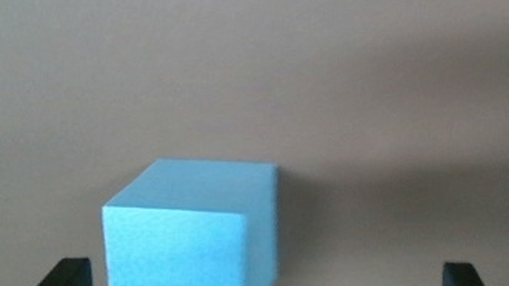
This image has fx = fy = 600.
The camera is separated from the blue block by 22.4 cm.
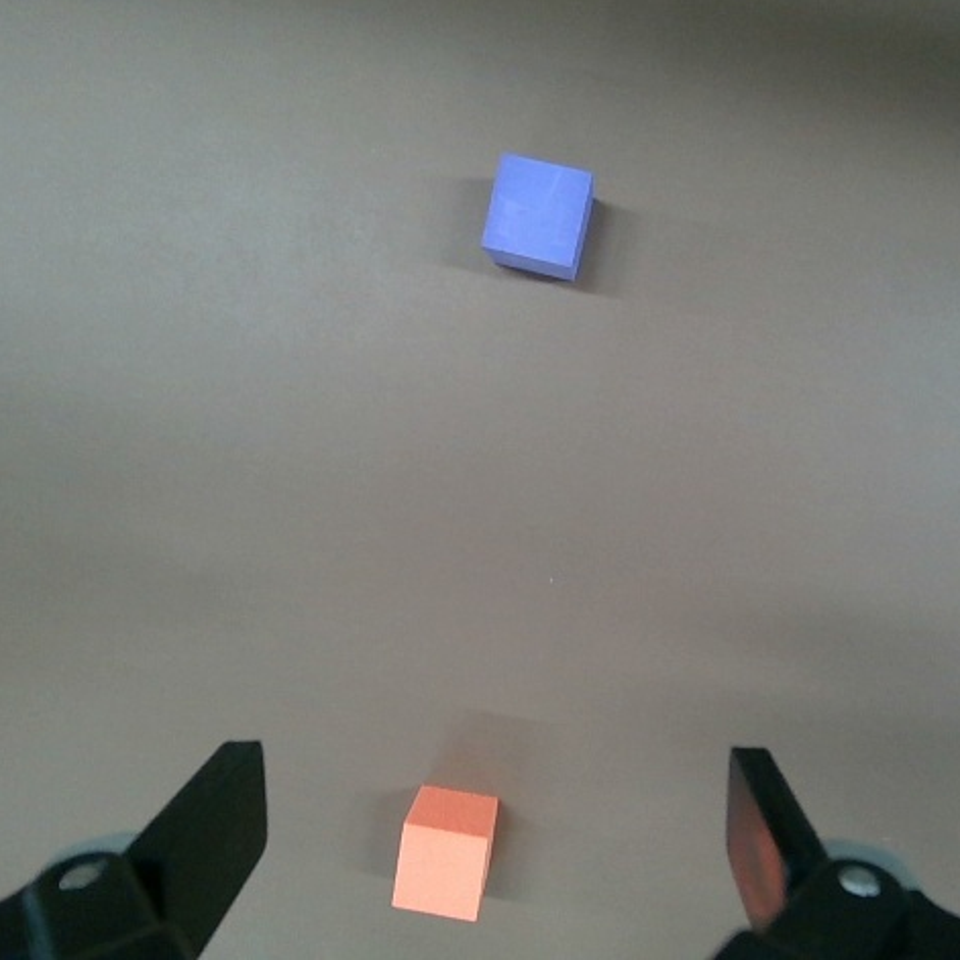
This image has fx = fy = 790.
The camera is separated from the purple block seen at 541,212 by 49.5 cm.
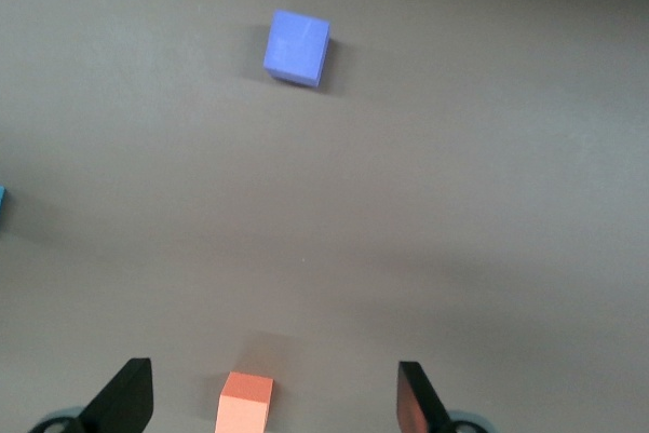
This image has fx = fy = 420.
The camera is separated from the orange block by 51.9 cm.
